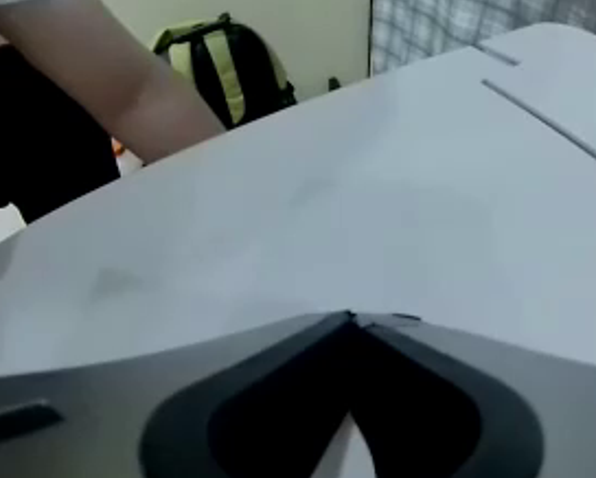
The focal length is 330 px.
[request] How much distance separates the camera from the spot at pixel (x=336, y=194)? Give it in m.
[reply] about 0.157 m
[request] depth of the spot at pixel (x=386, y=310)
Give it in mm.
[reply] about 125 mm
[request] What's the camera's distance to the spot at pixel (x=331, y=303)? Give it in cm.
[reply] about 13.0 cm
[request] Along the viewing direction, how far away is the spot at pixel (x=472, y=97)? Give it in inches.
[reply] about 7.1 in
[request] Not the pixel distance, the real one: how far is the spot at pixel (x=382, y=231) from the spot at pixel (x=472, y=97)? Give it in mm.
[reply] about 120 mm
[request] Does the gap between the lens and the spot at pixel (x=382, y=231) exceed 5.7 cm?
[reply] yes
